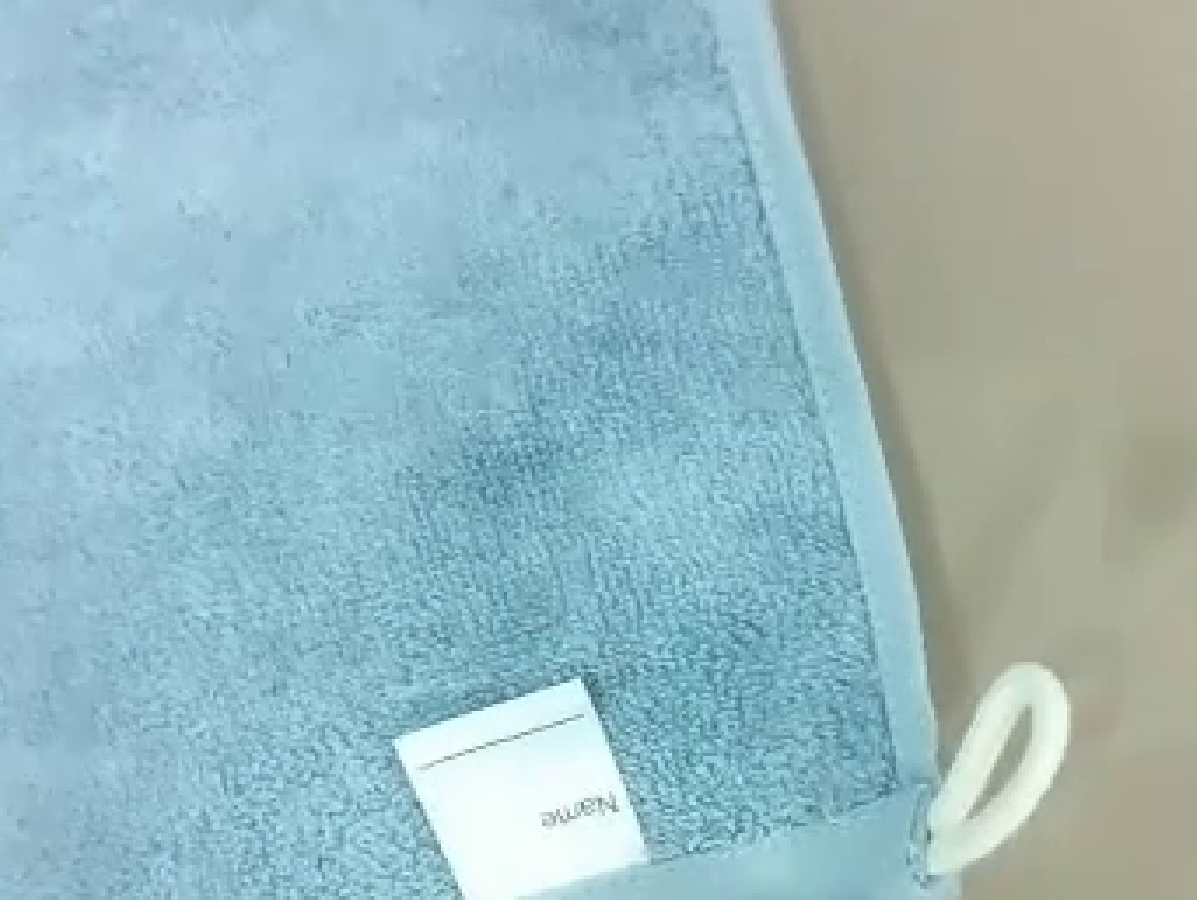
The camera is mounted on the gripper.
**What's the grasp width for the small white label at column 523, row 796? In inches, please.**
approximately 1.3in

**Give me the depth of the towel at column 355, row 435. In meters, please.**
approximately 0.191m

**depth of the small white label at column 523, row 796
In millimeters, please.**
approximately 202mm

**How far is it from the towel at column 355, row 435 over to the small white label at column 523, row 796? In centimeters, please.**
approximately 6.4cm

